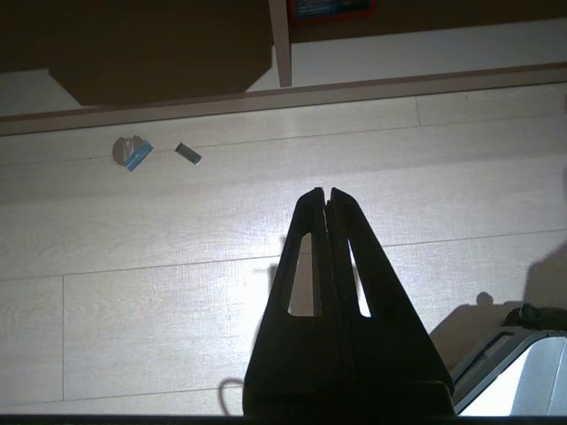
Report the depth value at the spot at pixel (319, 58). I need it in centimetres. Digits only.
59.6
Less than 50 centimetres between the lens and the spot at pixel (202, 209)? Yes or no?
no
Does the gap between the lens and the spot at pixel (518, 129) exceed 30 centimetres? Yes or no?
yes
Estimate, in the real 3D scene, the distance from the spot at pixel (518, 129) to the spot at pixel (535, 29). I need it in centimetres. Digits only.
15.2
